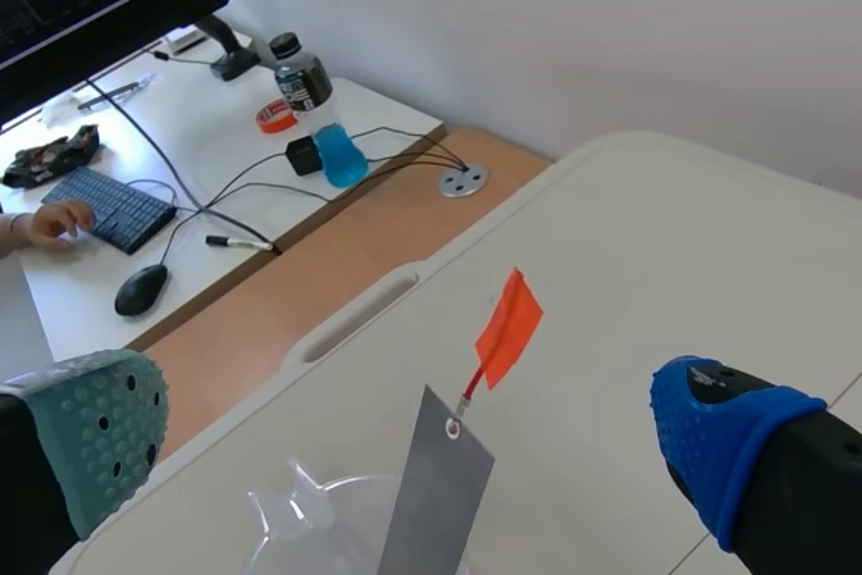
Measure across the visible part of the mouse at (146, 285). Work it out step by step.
True size ~ 9.7 cm
Endpoints: (118, 313), (165, 267)
Apparent size = sqrt((165 - 118)**2 + (313 - 267)**2) = 66 px
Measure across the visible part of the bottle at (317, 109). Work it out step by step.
True size ~ 22.6 cm
Endpoints: (280, 36), (354, 183)
Apparent size = sqrt((354 - 280)**2 + (183 - 36)**2) = 165 px
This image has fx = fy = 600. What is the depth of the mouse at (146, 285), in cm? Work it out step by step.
Depth = focal length * true size / apparent size = 600 * 9.7 / 66 = 88.2 cm
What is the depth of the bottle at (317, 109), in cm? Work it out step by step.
Depth = focal length * true size / apparent size = 600 * 22.6 / 165 = 82.2 cm
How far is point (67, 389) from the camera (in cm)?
8.7
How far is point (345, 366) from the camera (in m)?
0.41
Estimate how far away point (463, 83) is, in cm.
89.7
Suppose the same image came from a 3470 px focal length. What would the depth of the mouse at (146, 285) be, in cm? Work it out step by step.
Depth = focal length * true size / apparent size = 3470 * 9.7 / 66 = 510.0 cm
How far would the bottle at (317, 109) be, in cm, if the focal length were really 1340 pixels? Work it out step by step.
Depth = focal length * true size / apparent size = 1340 * 22.6 / 165 = 183.5 cm
